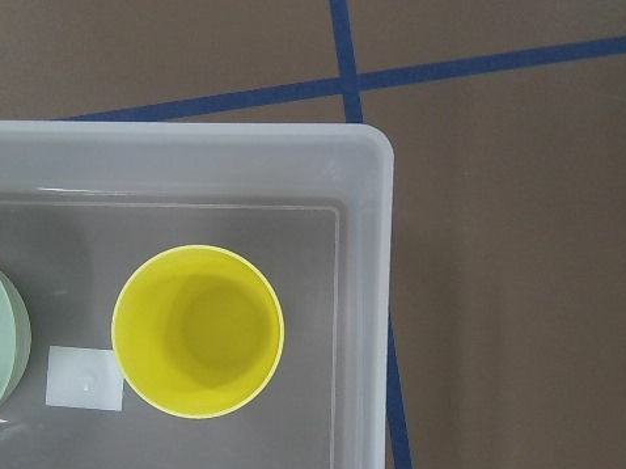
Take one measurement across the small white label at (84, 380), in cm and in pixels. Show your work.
Actual size ~ 3.4 cm
Edge pixels: (83, 407), (87, 348)
Size in the image = sqrt((87 - 83)**2 + (407 - 348)**2) = 59 px
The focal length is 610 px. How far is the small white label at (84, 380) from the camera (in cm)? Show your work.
Distance = focal length * actual size / size in the image = 610 * 3.4 / 59 = 35.2 cm
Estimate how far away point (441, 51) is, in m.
0.349
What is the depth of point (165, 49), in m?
0.356
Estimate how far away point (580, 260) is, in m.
0.345
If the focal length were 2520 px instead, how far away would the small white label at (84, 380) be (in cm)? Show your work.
Distance = focal length * actual size / size in the image = 2520 * 3.4 / 59 = 145.2 cm
